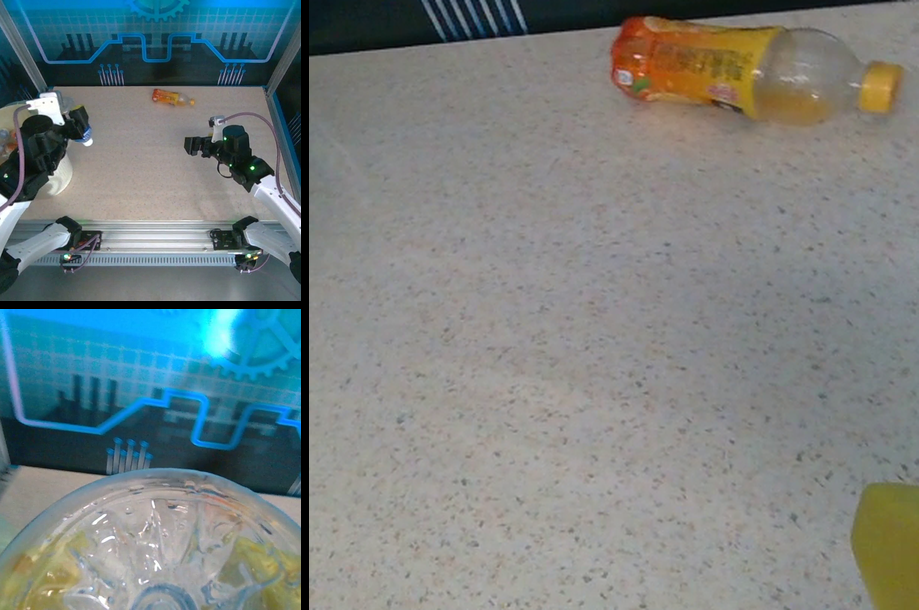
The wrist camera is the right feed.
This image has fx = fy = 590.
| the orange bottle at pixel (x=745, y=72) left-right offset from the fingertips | 0.130 m right |
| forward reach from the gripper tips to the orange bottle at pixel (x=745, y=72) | 0.359 m |
